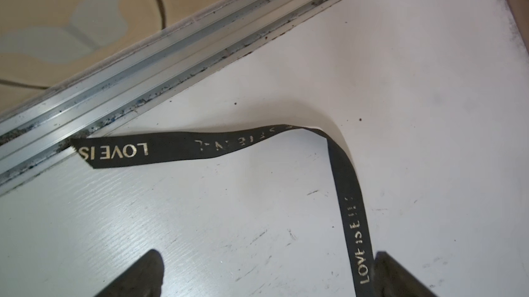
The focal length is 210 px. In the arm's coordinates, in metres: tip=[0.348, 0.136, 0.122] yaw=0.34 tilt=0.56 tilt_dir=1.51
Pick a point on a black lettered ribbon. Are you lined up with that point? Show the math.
Black lettered ribbon: at (348, 191)
Where the gripper would land: (239, 207)
Offset right in the picture ≈ 0.115 m
Offset up in the picture ≈ 0.010 m
Picture right, in the arm's axes = (cos(yaw), sin(yaw)) = (cos(0.34), sin(0.34)) = (0.943, 0.333)
Picture up, in the arm's axes = (-sin(yaw), cos(yaw)) = (-0.333, 0.943)
Move = offset right * picture right + offset up * picture up = 0.115 * (0.943, 0.333) + 0.010 * (-0.333, 0.943) = (0.105, 0.048) m
Target = tip + move = (0.348, 0.136) + (0.105, 0.048) = (0.453, 0.184) m
Length of the move = sqrt(0.105^2 + 0.048^2) = 0.115 m
Lined up (within 0.02 m)? 0.115 >= 0.02, so no
